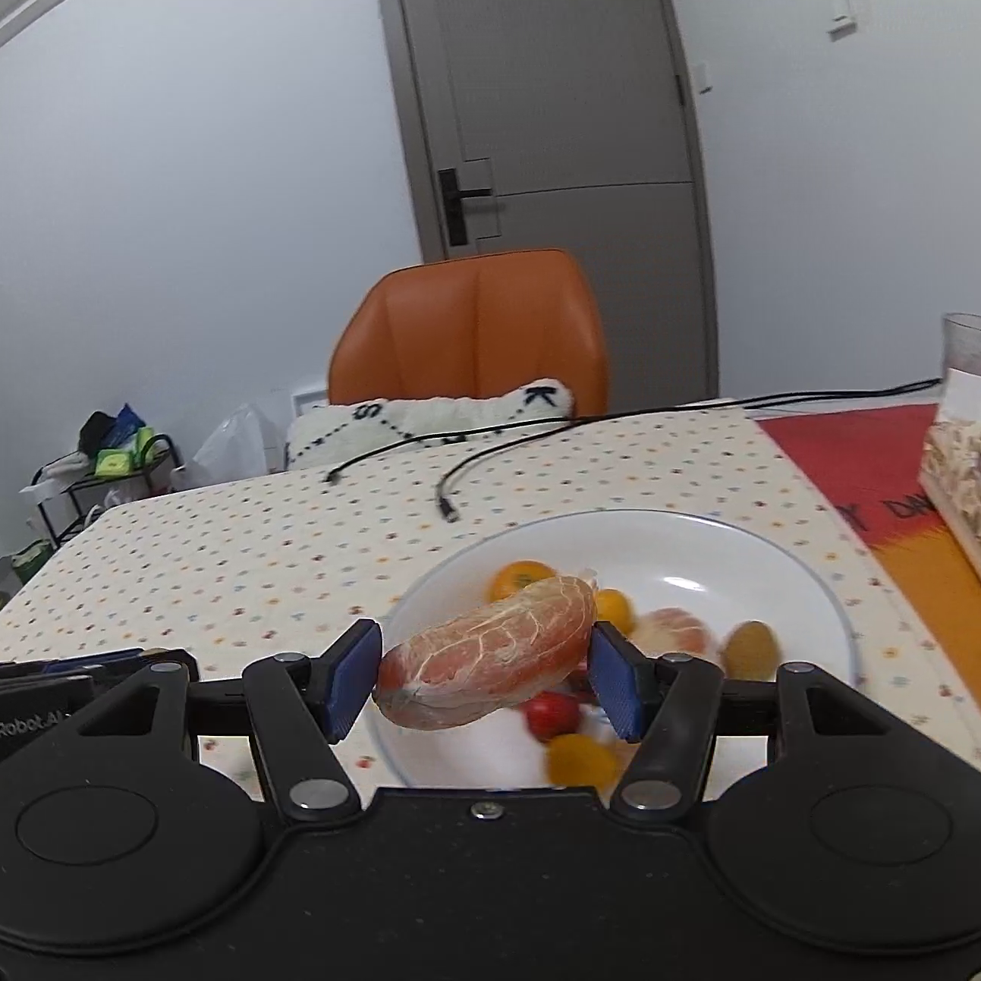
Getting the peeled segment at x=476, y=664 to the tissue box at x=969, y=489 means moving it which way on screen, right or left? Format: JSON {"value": "right"}
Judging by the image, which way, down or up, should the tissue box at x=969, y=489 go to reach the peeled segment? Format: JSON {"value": "down"}
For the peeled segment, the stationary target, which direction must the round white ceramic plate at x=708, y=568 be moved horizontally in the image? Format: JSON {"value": "left"}
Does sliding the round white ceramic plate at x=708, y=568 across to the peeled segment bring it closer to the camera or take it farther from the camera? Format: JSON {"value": "closer"}
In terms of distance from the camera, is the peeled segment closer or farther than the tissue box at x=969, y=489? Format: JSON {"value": "closer"}
